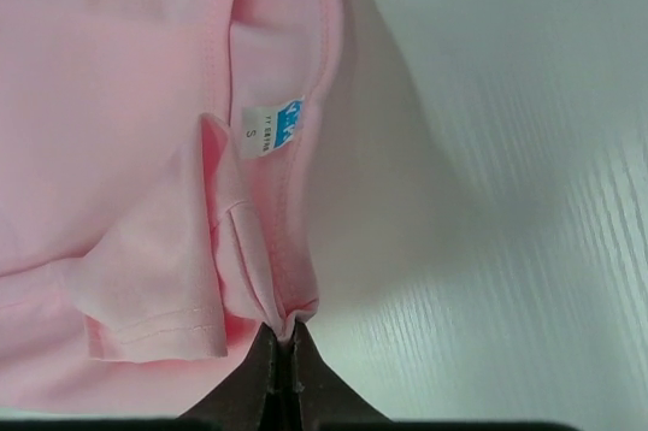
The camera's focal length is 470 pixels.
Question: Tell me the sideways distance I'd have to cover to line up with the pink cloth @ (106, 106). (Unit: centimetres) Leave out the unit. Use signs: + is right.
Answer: -10.2

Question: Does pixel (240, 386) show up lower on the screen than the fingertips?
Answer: yes

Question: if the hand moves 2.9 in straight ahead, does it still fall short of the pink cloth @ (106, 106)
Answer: yes

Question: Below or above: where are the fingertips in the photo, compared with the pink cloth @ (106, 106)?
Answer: below

